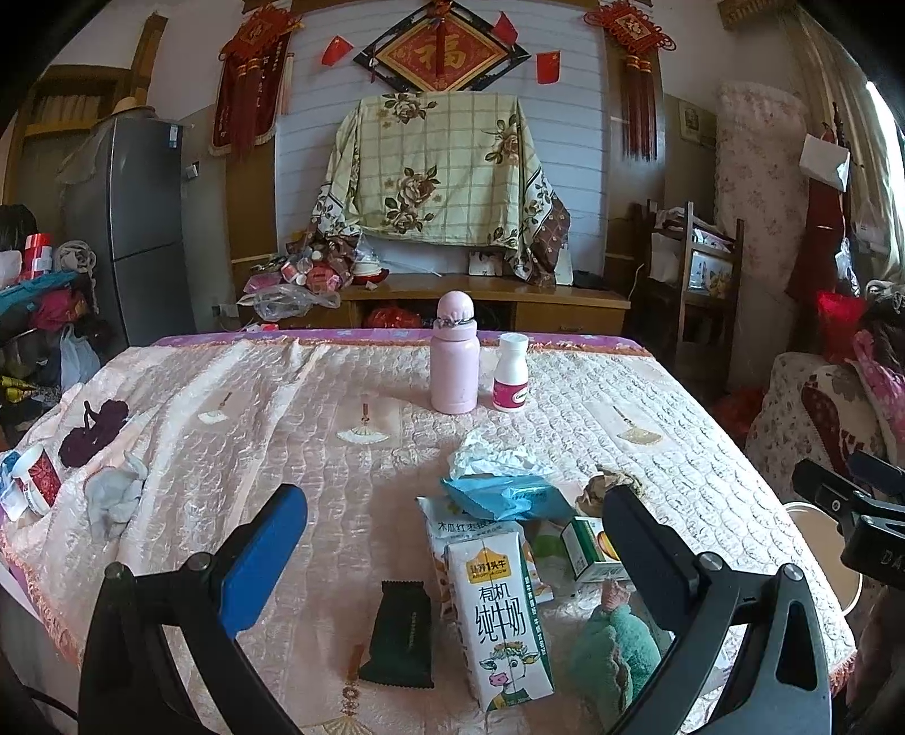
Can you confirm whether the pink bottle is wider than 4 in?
nope
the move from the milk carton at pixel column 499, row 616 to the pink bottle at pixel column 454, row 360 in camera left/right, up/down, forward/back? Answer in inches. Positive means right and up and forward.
[-1.0, 6.8, 11.0]
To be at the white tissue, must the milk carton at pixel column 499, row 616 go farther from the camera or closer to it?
farther
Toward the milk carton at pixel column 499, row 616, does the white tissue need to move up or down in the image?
down
